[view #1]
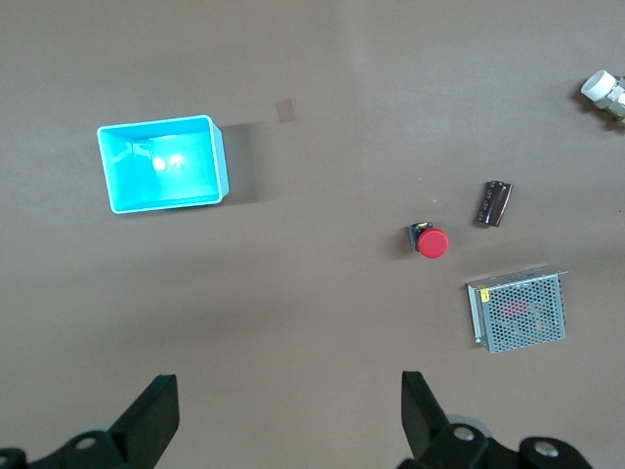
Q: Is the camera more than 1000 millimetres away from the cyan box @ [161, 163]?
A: no
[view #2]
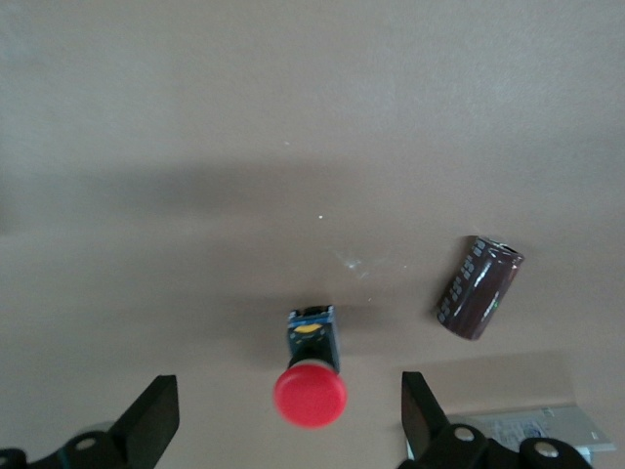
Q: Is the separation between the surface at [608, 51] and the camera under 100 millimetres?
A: no
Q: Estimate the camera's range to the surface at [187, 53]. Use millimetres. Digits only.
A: 219
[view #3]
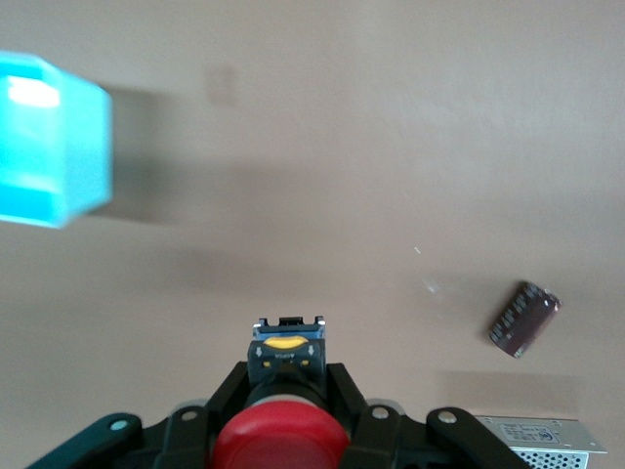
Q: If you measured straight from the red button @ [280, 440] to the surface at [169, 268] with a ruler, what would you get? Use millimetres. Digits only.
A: 273
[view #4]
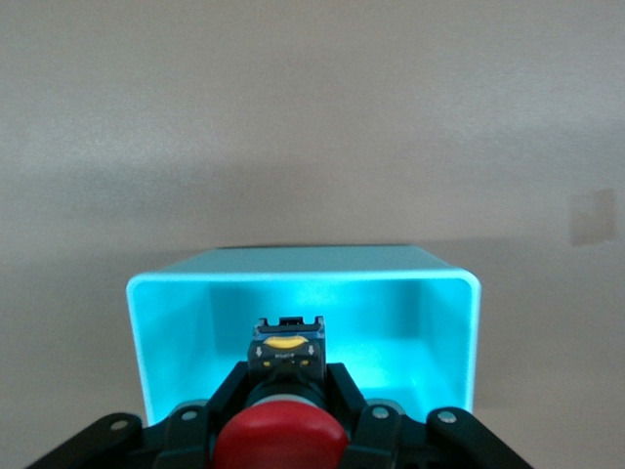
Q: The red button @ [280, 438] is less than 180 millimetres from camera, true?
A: yes
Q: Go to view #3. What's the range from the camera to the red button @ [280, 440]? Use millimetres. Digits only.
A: 98
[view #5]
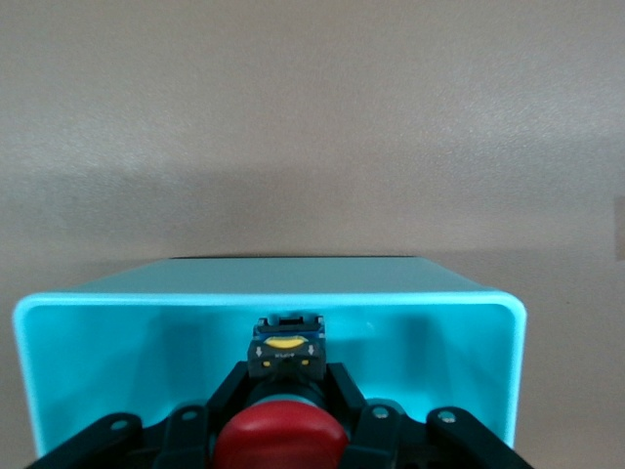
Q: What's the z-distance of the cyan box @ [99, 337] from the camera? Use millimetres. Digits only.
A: 132
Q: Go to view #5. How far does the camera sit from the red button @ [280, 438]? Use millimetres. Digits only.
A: 95
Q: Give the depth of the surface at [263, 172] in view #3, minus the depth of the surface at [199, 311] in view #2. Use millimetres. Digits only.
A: 50
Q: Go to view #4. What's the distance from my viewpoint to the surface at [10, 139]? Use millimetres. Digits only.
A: 214
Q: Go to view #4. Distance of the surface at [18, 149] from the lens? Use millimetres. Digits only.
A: 215
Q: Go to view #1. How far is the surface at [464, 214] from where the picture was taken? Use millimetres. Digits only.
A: 545
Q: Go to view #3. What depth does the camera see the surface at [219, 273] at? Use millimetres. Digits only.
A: 340
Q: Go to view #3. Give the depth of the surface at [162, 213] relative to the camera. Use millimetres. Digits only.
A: 328
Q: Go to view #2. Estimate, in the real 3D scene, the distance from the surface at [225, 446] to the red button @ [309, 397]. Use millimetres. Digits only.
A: 150
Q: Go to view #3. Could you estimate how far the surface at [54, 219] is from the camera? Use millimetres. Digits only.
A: 260
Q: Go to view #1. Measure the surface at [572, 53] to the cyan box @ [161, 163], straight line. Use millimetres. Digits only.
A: 585
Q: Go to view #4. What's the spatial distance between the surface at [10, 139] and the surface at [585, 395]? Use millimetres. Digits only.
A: 373
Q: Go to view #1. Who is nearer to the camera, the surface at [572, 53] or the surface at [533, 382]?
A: surface at [572, 53]
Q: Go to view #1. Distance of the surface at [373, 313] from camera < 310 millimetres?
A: no
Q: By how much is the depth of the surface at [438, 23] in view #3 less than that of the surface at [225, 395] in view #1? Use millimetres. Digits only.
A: 312
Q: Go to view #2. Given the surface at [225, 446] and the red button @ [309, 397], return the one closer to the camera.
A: red button @ [309, 397]
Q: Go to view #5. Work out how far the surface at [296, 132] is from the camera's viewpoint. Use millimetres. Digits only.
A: 161
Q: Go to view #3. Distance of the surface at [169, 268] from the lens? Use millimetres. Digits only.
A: 340
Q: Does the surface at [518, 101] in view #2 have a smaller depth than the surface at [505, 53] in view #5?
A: no
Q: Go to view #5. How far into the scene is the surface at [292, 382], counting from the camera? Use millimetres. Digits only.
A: 122
